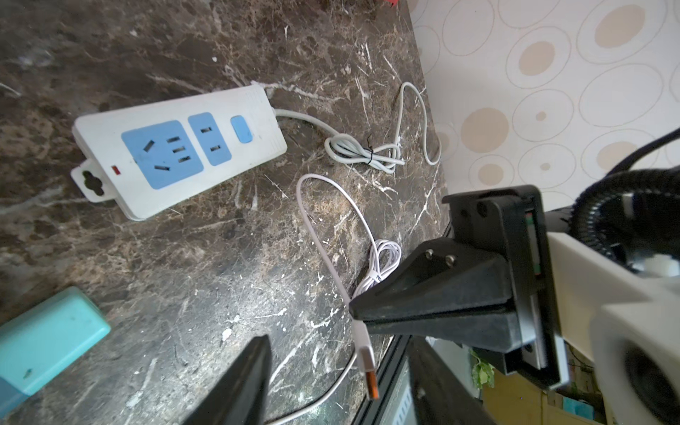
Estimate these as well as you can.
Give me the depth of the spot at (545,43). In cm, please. Roughly 48.0 cm
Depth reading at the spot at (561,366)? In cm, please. Roughly 12.5 cm
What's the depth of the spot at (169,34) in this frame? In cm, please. Roughly 18.4 cm
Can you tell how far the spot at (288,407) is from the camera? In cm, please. Roughly 24.4 cm
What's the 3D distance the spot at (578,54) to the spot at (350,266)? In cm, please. Roughly 59.1 cm
